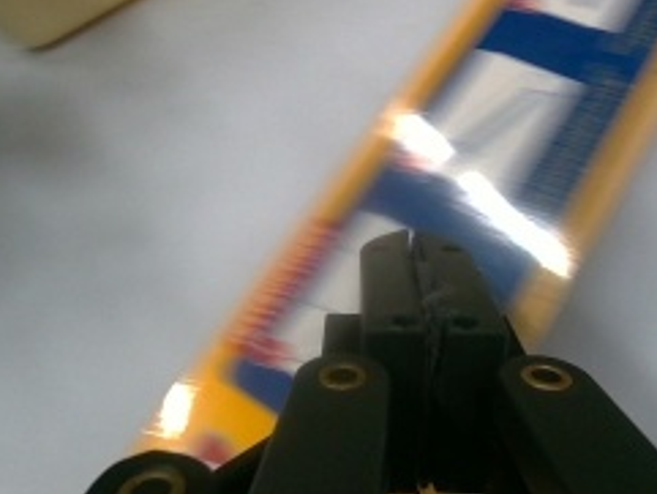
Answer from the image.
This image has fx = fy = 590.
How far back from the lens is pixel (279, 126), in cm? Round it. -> 21 centimetres or so.
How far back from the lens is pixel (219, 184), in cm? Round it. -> 21 centimetres or so.
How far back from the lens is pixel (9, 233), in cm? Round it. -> 21 centimetres or so.
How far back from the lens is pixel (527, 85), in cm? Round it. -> 14 centimetres or so.
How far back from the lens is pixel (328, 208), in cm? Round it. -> 12 centimetres or so.
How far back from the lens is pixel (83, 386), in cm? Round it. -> 18 centimetres or so.
